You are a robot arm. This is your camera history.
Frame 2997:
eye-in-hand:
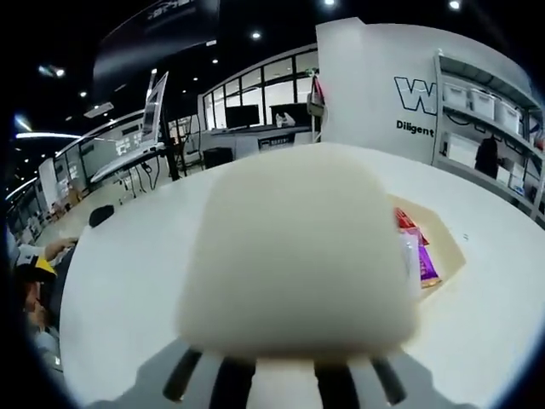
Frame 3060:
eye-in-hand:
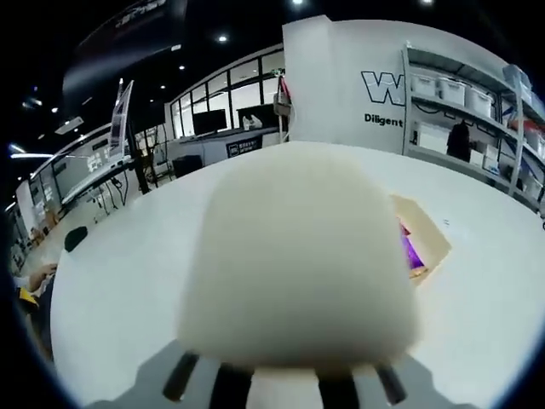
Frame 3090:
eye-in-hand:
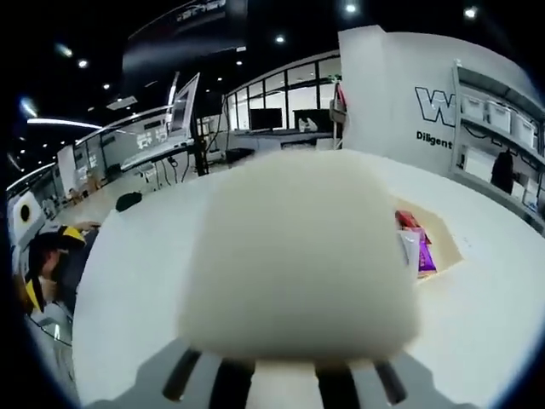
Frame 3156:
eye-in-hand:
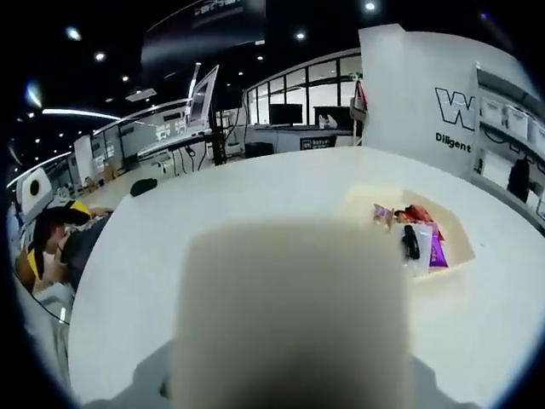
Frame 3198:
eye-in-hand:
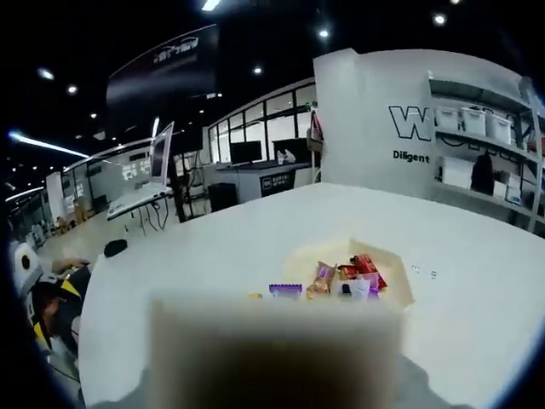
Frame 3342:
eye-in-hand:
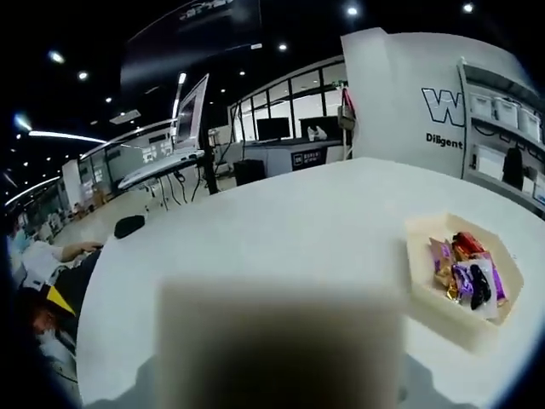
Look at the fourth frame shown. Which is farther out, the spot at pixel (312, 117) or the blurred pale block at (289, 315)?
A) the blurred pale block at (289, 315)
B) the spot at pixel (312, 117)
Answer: B) the spot at pixel (312, 117)
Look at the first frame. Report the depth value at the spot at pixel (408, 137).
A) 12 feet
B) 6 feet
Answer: B) 6 feet
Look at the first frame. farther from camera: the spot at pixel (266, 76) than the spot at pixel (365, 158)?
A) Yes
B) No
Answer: A) Yes
